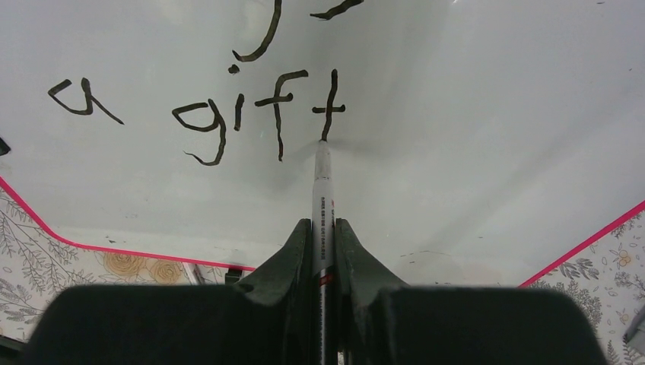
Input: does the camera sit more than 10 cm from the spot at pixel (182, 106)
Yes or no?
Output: Yes
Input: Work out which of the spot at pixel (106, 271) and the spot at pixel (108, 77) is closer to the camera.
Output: spot at pixel (108, 77)
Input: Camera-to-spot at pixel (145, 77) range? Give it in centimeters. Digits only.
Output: 15.2
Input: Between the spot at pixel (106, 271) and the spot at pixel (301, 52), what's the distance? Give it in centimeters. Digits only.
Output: 30.2
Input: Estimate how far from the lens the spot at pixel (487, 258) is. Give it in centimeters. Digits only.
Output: 26.0
